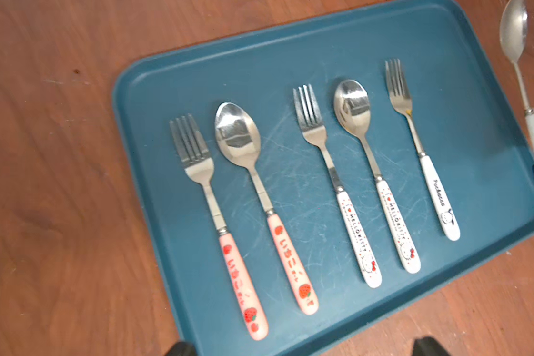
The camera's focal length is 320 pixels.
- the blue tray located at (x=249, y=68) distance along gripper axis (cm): 25.1
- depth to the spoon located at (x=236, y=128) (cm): 27.4
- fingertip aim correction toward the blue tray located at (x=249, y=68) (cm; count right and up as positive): (-5.6, +2.6)
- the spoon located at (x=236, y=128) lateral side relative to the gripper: left
